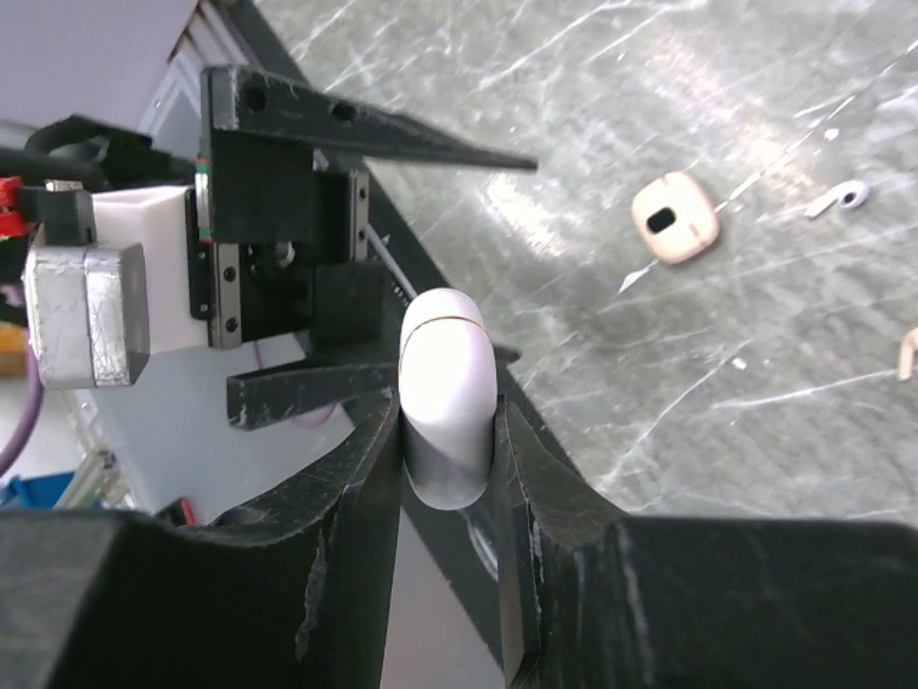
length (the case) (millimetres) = 55
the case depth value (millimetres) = 125
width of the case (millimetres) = 22
